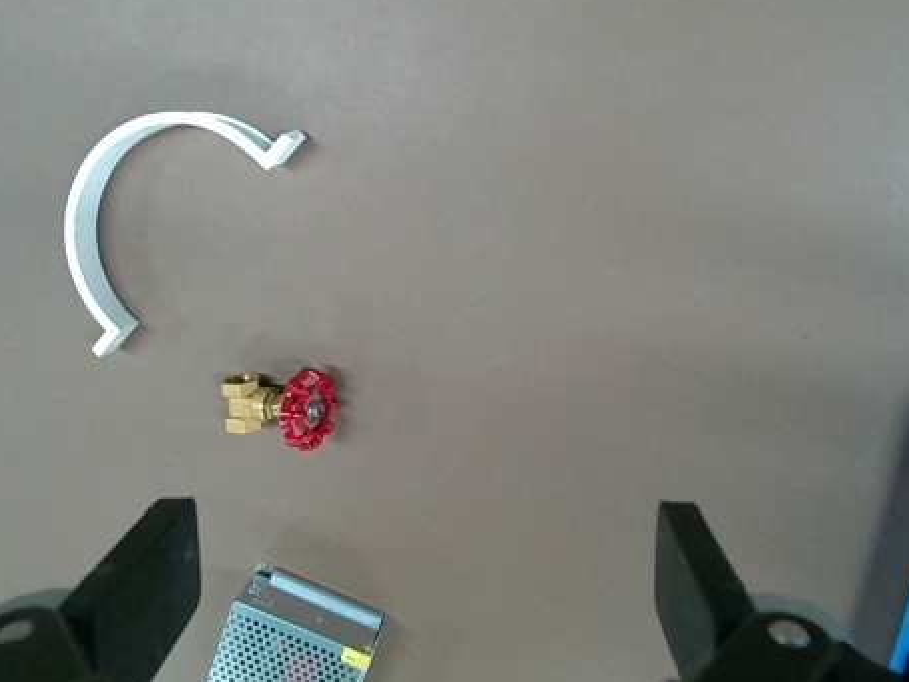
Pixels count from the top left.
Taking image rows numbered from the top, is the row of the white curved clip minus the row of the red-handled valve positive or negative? Negative
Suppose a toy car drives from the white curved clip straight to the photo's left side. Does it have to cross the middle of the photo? No
